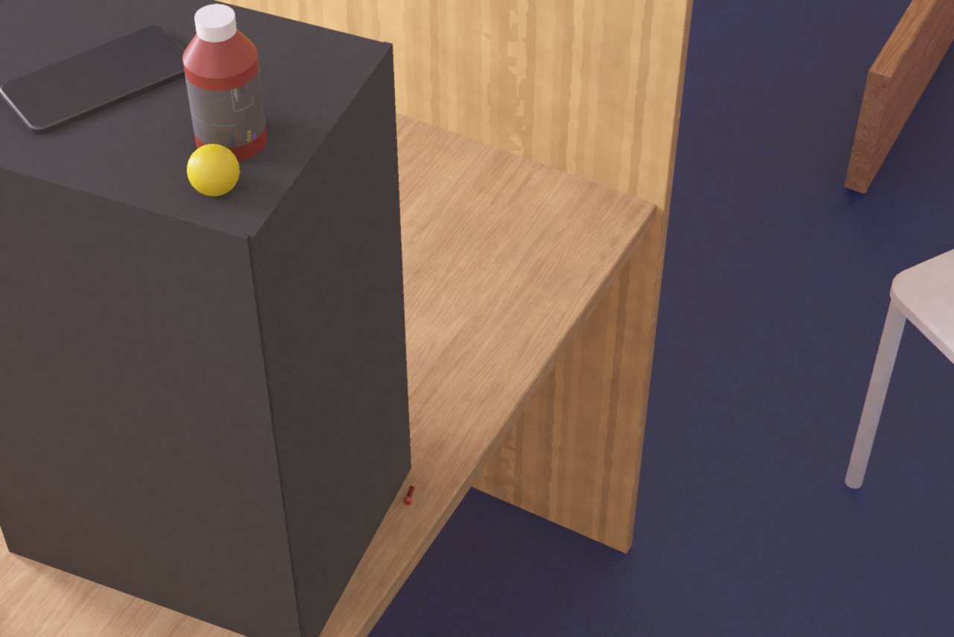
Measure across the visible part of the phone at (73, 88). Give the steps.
Physical span ≈ 15.1 cm
Edge pixels: (14, 112), (180, 46)
Span in pixels = √((180 − 14)² + (112 − 46)²) = 179 px
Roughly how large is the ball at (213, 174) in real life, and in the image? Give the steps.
Physical span ≈ 3.9 cm
Edge pixels: (213, 144), (213, 195)
Span in pixels = 195 − 144 = 51 px
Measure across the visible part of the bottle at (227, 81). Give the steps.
Physical span ≈ 5.6 cm
Edge pixels: (187, 88), (259, 77)
Span in pixels = √((259 − 187)² + (88 − 77)²) = 73 px
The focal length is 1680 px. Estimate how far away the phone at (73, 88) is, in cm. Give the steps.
Depth = focal length × physical span ÷ span in pixels = 1680 × 15.1 ÷ 179 = 141.7 cm
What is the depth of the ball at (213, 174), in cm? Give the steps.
Depth = focal length × physical span ÷ span in pixels = 1680 × 3.9 ÷ 51 = 128.5 cm
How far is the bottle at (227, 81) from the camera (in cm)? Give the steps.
Depth = focal length × physical span ÷ span in pixels = 1680 × 5.6 ÷ 73 = 128.9 cm
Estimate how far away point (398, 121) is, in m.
2.262
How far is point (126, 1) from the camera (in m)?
1.475
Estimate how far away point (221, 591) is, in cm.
165.1
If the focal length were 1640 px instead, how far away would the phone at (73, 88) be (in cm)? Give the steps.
Depth = focal length × physical span ÷ span in pixels = 1640 × 15.1 ÷ 179 = 138.3 cm
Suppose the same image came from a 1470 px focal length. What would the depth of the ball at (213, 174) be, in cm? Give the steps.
Depth = focal length × physical span ÷ span in pixels = 1470 × 3.9 ÷ 51 = 112.4 cm
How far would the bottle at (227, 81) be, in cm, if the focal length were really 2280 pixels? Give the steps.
Depth = focal length × physical span ÷ span in pixels = 2280 × 5.6 ÷ 73 = 174.9 cm
